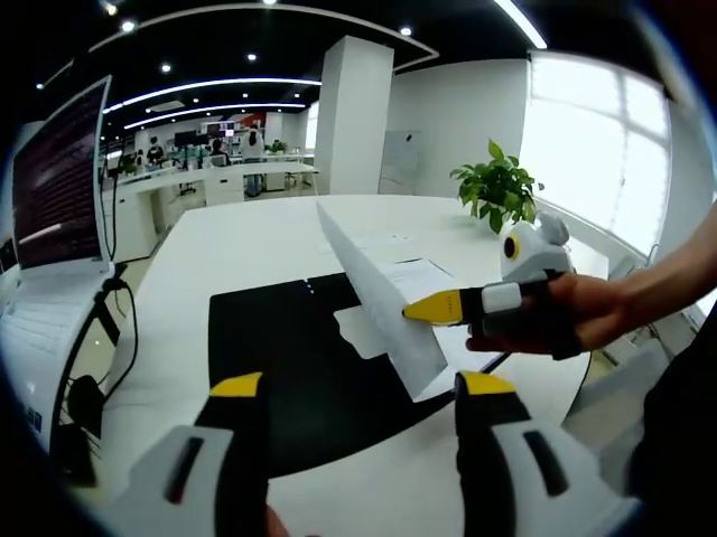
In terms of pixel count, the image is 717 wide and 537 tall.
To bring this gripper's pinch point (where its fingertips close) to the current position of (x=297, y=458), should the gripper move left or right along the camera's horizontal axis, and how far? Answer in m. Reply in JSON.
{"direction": "left", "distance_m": 0.065}

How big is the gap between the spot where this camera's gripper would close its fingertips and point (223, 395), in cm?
7.3

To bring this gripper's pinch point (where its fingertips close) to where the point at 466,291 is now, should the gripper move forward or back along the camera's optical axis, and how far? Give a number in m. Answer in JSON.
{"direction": "forward", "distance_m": 0.060}

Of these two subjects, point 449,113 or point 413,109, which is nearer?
point 449,113

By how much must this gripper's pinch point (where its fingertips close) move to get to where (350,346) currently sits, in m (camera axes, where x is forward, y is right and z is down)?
(0.195, -0.019, 0.048)

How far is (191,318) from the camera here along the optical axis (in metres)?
0.30

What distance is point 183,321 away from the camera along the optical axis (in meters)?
0.29

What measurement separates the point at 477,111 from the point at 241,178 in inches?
108.39

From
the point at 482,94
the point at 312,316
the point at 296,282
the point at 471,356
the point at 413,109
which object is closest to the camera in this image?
the point at 471,356

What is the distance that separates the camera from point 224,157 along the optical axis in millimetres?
3173

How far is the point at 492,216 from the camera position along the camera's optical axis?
2.600 ft

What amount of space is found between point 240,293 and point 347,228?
41.7cm

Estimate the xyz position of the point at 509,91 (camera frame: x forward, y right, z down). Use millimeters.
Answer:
(1689, 1667, -2008)

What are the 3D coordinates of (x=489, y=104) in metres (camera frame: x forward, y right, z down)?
(1.970, 1.497, -1.930)

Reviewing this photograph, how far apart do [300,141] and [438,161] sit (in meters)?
5.40

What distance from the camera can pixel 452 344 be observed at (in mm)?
313

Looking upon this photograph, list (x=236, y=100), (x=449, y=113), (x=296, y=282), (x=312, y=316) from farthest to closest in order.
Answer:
(x=236, y=100)
(x=449, y=113)
(x=296, y=282)
(x=312, y=316)

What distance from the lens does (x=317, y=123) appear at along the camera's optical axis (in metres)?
2.77

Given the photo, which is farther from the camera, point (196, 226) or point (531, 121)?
point (531, 121)

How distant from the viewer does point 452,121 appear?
97.35 inches

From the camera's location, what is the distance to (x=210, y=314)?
0.32m

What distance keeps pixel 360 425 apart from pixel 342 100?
9.819ft

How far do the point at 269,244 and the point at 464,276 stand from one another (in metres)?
0.49

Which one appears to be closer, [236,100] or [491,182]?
[491,182]

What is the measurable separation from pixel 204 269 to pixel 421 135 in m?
3.36

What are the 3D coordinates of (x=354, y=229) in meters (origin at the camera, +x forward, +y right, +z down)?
(0.712, -0.021, -0.118)

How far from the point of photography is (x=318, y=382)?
0.834 feet
